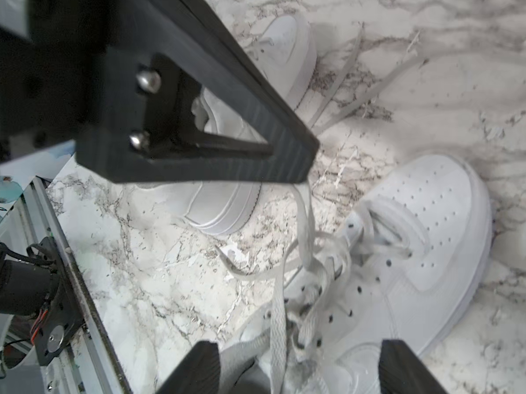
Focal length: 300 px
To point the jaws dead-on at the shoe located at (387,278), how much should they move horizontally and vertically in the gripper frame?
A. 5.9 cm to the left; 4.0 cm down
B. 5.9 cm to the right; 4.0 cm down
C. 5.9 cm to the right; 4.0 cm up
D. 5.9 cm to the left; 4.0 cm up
B
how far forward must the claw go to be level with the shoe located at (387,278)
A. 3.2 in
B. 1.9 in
A
